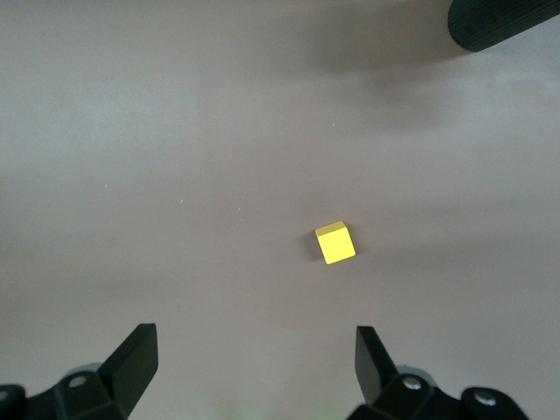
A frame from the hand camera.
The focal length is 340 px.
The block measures 5 cm across.
